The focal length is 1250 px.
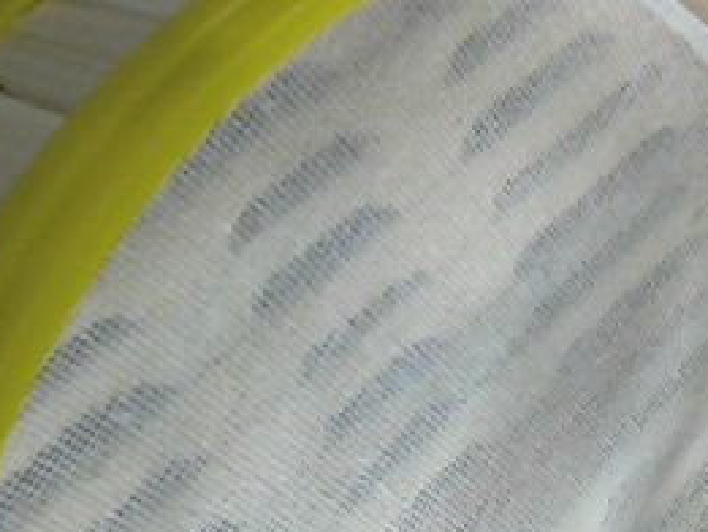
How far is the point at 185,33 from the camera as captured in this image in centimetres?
15.0

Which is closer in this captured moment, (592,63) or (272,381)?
(272,381)

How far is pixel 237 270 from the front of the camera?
197 millimetres

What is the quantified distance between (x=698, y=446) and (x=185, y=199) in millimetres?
149

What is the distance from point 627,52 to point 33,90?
0.122 meters

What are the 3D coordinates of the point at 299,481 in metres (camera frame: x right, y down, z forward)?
(-0.009, 0.037, 0.216)

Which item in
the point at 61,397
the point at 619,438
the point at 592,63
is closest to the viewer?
the point at 61,397

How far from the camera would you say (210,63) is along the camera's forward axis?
0.483ft

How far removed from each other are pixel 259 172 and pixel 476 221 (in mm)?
49

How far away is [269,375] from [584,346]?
0.077 meters

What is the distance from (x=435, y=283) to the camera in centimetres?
22.5

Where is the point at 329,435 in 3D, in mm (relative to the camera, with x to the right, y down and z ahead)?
(-4, 30, 218)

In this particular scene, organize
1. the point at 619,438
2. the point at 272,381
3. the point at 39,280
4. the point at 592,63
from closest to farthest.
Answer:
the point at 39,280 → the point at 272,381 → the point at 592,63 → the point at 619,438

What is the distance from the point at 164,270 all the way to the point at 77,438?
0.091 ft

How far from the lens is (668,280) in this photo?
10.42 inches

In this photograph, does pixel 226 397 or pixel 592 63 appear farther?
pixel 592 63

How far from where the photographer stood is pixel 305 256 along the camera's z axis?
0.205m

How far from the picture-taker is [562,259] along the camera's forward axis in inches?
9.60

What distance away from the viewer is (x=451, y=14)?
0.689 feet

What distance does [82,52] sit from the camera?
16.1cm

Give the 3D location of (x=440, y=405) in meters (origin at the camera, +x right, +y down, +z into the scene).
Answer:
(0.016, 0.026, 0.233)

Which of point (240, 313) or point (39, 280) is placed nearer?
point (39, 280)

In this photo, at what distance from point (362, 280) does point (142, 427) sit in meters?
0.046
